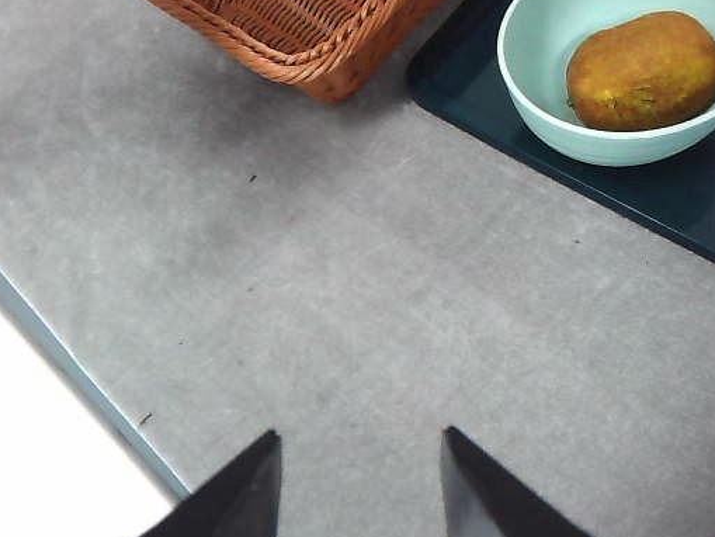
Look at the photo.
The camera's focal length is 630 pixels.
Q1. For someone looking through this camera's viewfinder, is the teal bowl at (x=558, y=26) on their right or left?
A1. Right

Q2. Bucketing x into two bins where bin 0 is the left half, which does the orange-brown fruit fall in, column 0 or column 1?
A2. Column 1

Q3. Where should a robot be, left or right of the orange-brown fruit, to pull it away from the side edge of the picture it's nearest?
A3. Left

